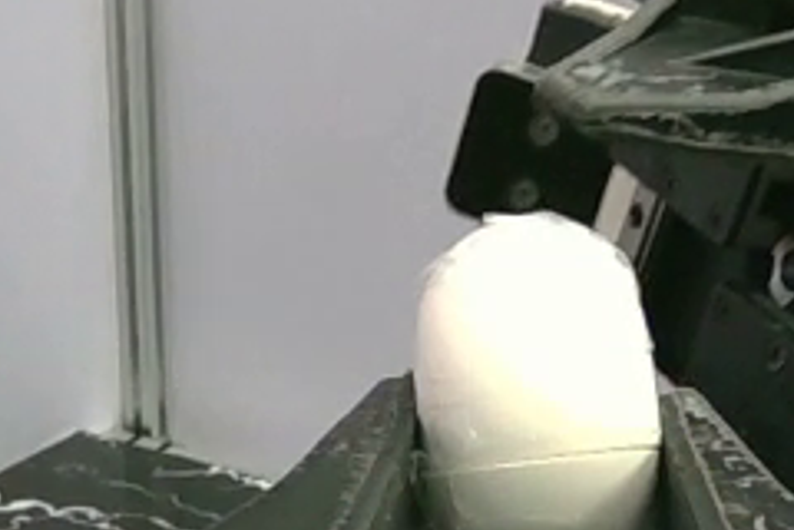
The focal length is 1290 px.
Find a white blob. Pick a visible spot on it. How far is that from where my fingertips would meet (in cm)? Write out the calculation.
Where the fingertips would meet: at (537, 422), depth: about 14.9 cm
White blob: at (537, 389), depth: about 11.8 cm
Forward = object depth - fingertip depth = 11.8 - 14.9 = -3.1 cm
Right of the fingertips: about 0.0 cm
Down from the fingertips: about -0.7 cm
Total distance = sqrt(forward^2 + right^2 + down^2) = sqrt((-3.1)^2 + 0.0^2 + (-0.7)^2) = 3.2 cm
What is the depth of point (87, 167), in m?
0.992
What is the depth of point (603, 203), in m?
0.326
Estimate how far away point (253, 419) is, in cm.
105.1
